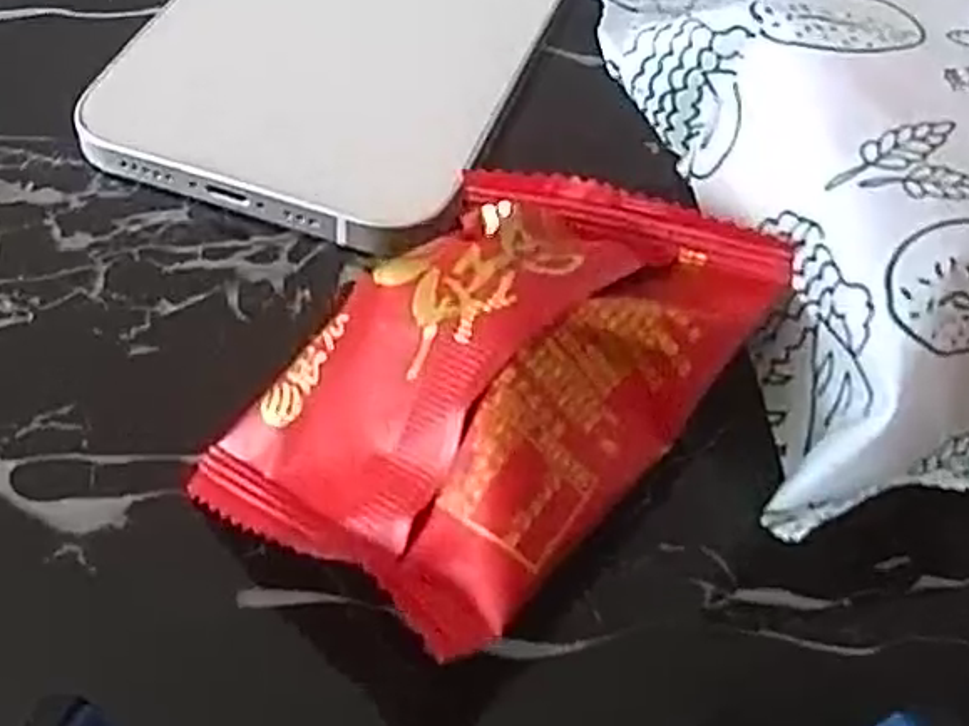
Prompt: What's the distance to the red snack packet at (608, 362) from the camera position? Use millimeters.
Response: Around 127 millimeters.

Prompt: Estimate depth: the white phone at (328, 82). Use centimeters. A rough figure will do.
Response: Around 18 centimeters.

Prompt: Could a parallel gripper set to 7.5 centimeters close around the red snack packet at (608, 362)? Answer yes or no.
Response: Yes.

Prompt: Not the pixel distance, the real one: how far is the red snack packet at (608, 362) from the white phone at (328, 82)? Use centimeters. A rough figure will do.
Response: Around 8 centimeters.

